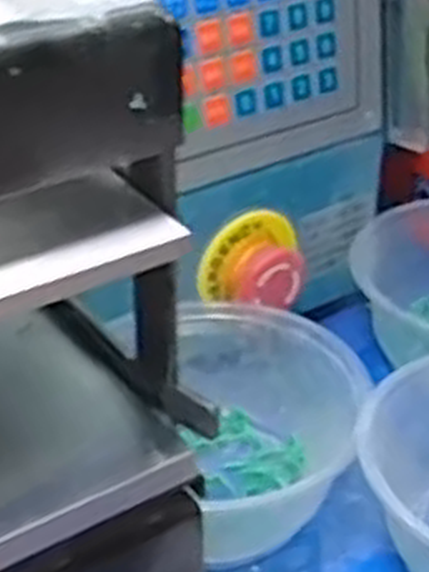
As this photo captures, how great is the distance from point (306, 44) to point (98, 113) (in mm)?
280

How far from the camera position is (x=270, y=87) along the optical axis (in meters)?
0.482

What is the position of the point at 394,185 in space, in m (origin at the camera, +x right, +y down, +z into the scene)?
(0.112, -0.062, 0.650)

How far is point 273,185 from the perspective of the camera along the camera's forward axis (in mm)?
508

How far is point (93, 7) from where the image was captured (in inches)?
8.72

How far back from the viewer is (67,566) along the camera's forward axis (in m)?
0.293

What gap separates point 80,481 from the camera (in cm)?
27.4

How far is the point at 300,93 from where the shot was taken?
49.4 cm

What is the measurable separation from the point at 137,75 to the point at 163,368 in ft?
0.289

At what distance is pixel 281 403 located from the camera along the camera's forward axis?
49.4 cm

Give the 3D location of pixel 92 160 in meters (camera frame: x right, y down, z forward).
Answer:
(-0.026, -0.027, 0.230)

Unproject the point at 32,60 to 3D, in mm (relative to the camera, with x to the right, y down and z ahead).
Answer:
(-36, -44, 211)

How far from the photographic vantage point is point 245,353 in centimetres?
49.6

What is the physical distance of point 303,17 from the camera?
1.577ft
